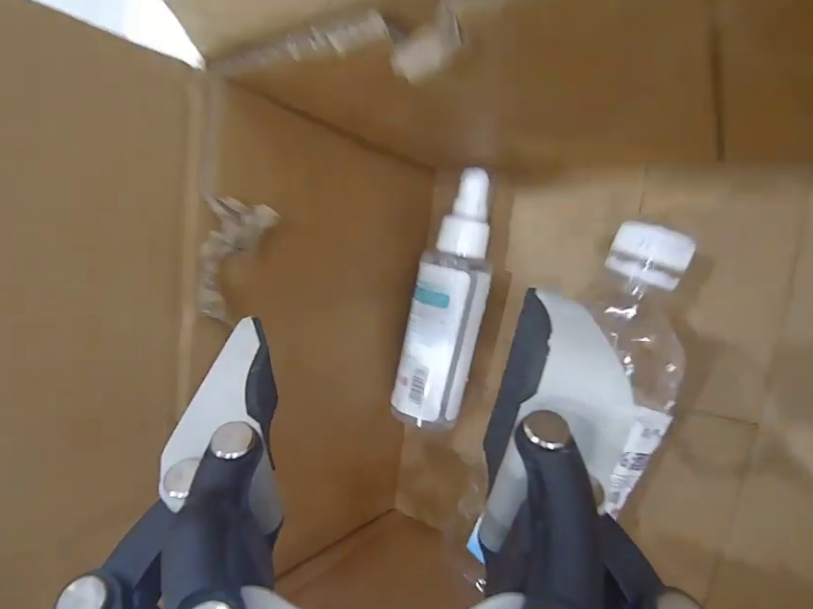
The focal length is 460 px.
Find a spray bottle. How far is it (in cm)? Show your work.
Location: (443, 319)
Edge pixels: (414, 290), (486, 305)
Span in the image = √((486 - 414)² + (305 - 290)²) = 74 px
True span ≈ 4.0 cm
Distance = focal length × true span / span in the image = 460 × 4.0 / 74 = 24.9 cm
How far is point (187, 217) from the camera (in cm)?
16.4
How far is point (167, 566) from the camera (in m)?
0.066
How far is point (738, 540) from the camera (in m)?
0.190
